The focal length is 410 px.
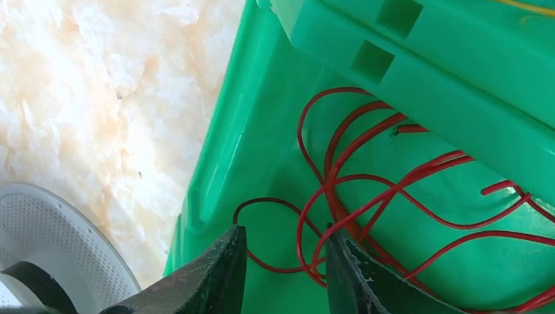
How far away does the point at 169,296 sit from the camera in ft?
0.27

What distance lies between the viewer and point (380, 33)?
3.03 inches

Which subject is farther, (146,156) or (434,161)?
(146,156)

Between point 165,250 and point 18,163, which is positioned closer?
point 165,250

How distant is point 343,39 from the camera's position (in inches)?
3.14

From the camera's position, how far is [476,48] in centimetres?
7.0

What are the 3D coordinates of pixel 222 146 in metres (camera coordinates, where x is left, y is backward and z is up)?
(0.020, -0.153, 0.004)

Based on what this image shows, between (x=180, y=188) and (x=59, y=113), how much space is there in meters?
0.10

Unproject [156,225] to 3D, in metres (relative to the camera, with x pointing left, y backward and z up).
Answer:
(0.076, -0.257, -0.044)

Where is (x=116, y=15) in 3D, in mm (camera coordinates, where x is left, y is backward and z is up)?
(82, -211, 72)

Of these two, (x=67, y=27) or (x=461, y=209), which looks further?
(x=67, y=27)

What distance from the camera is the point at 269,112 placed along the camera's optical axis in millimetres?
149

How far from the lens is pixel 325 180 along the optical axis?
0.578 feet

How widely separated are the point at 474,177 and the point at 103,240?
24.6 centimetres

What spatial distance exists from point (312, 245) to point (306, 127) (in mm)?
54

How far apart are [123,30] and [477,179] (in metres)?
0.18

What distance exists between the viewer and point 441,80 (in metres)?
0.07

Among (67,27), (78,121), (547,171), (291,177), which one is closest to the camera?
(547,171)

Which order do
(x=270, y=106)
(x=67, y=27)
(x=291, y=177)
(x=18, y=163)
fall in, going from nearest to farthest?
(x=270, y=106) < (x=291, y=177) < (x=67, y=27) < (x=18, y=163)

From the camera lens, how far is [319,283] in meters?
0.17

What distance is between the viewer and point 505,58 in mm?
68

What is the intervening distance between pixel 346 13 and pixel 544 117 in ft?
0.13

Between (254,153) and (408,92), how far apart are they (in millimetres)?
90
